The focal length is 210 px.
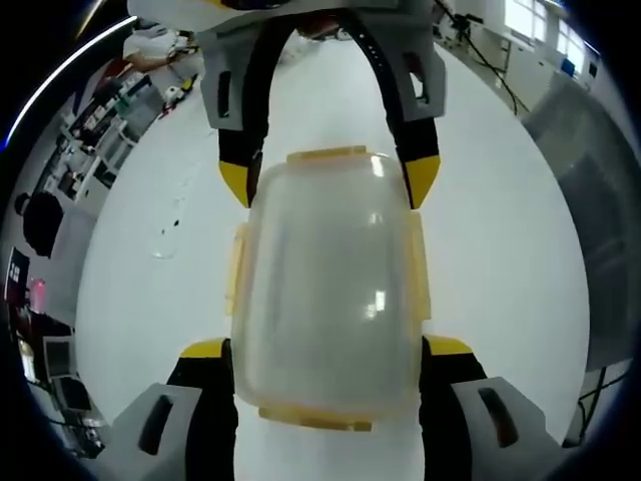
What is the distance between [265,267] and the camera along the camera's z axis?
0.505ft

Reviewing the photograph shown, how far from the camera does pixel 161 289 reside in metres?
0.22

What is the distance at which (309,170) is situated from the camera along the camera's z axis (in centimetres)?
17.7

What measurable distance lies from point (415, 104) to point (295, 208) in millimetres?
116

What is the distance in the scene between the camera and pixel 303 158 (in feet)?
0.57

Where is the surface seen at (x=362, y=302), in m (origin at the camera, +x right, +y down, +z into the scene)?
(0.023, 0.039, 0.132)

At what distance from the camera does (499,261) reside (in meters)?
0.16

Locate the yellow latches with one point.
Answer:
(416, 266)

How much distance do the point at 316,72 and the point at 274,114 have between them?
187mm

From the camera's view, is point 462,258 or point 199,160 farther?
point 199,160

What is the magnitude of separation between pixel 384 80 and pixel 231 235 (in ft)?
0.70

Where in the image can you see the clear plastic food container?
[326, 291]

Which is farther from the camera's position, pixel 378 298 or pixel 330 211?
pixel 330 211

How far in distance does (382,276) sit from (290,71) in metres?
0.54

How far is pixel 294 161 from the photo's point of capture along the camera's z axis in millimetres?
177

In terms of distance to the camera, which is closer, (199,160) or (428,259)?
(428,259)

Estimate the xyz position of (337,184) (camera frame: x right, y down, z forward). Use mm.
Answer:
(9, -46, 167)

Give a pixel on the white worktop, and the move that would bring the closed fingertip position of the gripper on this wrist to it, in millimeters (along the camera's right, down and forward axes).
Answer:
[501, 251], offset (180, -41, 37)

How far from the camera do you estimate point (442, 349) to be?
80 mm

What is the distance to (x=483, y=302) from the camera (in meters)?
0.15
